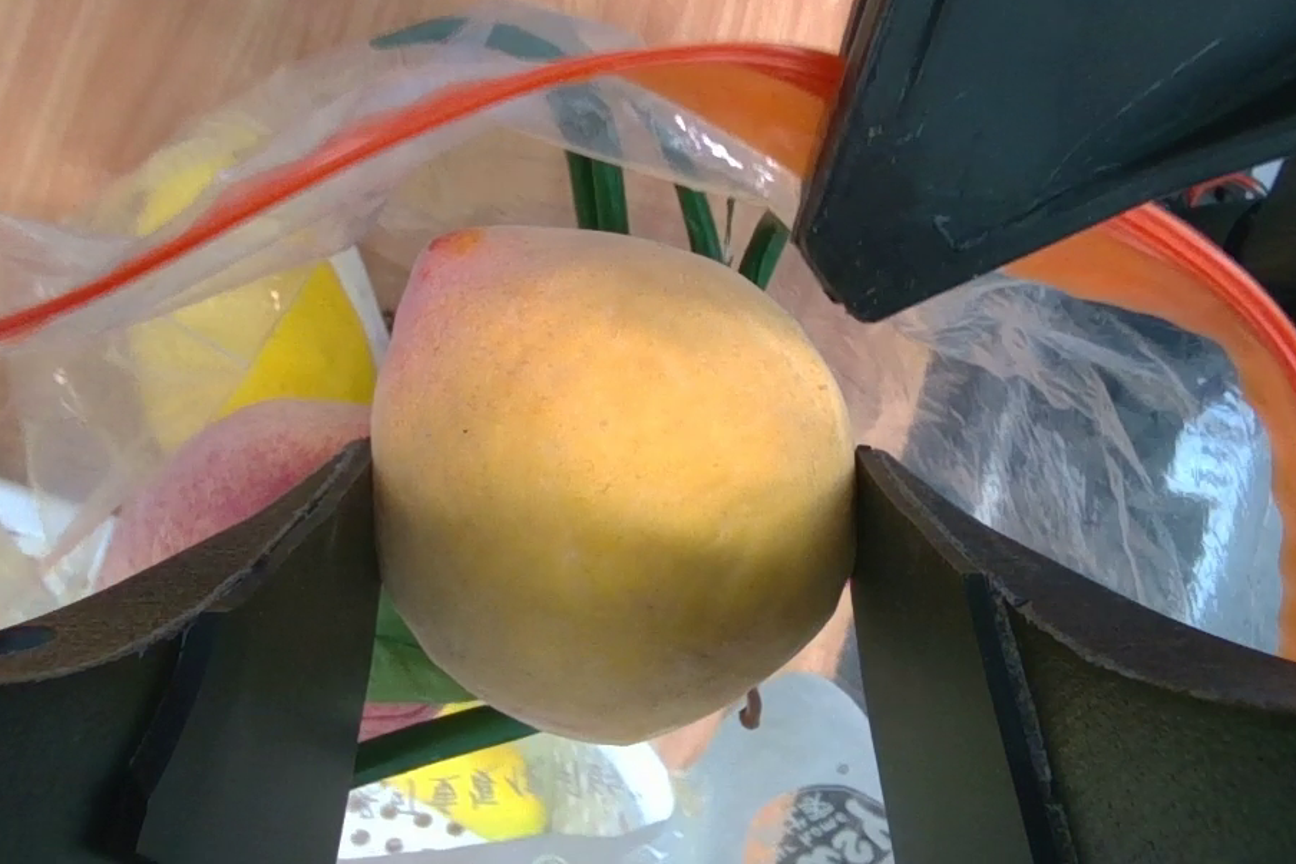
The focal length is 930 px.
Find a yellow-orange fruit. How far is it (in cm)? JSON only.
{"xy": [614, 479], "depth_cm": 11.8}
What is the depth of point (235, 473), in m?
0.176
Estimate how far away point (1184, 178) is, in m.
0.078
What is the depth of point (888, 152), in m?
0.080
